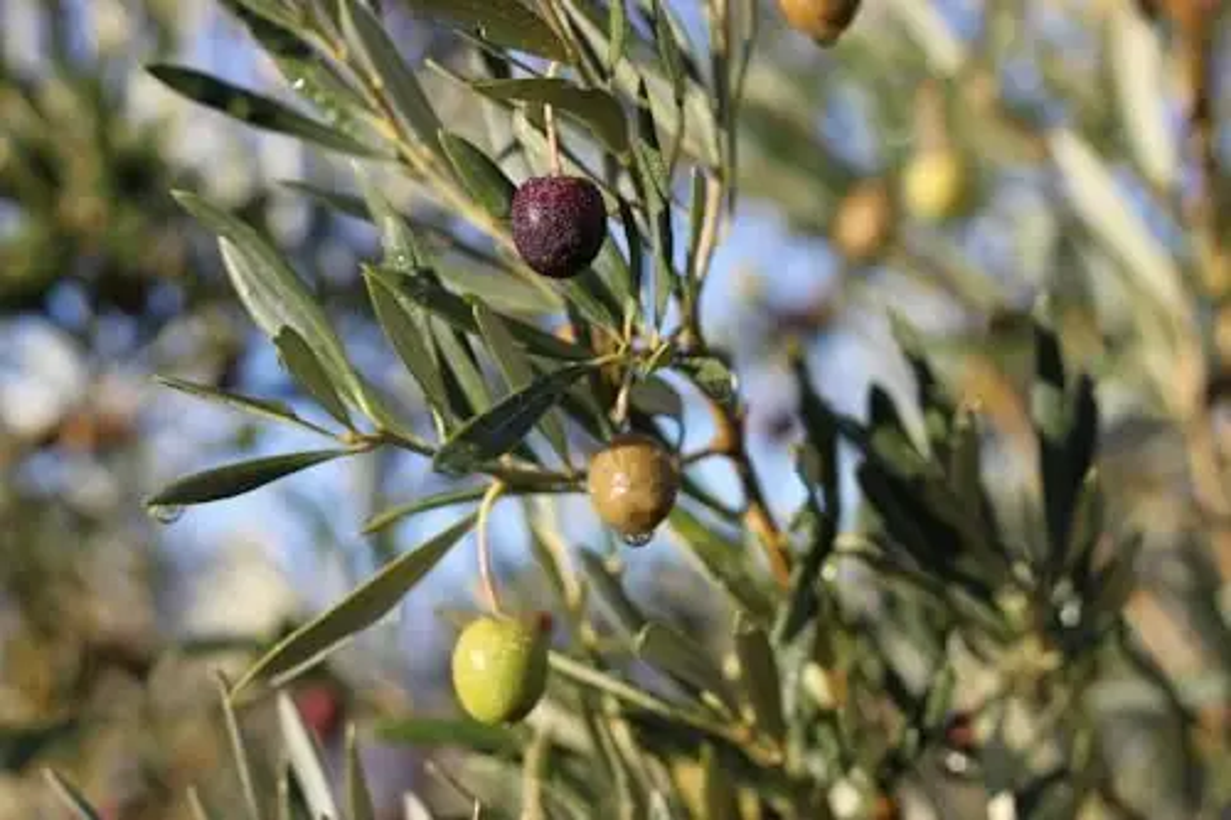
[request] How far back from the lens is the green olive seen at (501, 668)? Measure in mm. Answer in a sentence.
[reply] The depth is 461 mm.
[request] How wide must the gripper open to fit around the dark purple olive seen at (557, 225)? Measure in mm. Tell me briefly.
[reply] Just about 15 mm.
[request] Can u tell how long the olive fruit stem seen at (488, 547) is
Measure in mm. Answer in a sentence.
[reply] My estimate is 21 mm.
